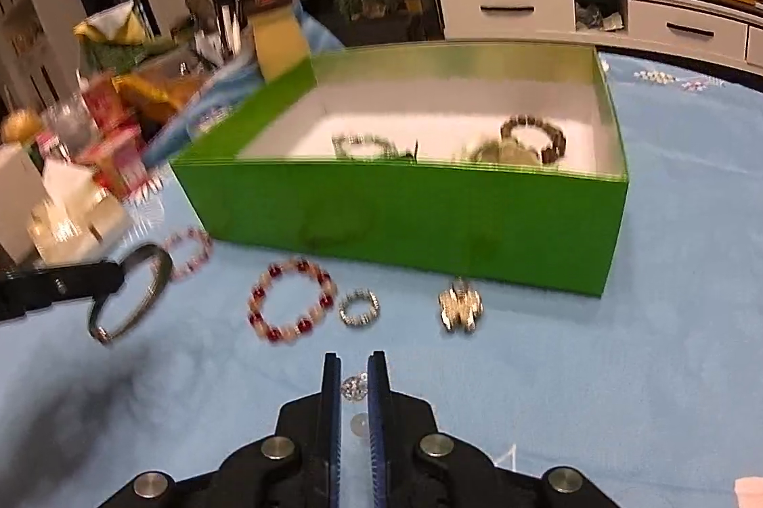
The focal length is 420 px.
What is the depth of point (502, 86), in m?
0.325
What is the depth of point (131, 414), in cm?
20.4
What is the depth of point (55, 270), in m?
0.163
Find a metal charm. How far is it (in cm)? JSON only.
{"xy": [460, 314], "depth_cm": 19.6}
